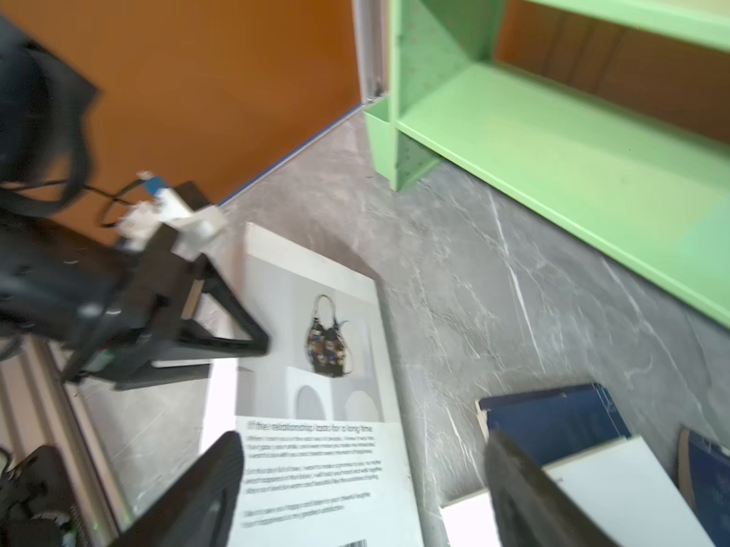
**Which way, up or down in the wrist camera picture, should the jaws move so they point straight at the thin white book seen at (614, 480)?**
Down

**Give the distance from the end effector fingertips to the blue book seen at (555, 422). Give it in m.**
0.282 m

**If I wanted my jaws lined up with the thin white book seen at (614, 480), how far would I slide sideways (m)?**
0.195 m to the right

**What's the distance from my viewpoint to the thin white book seen at (614, 480) (m)?**
0.238 m

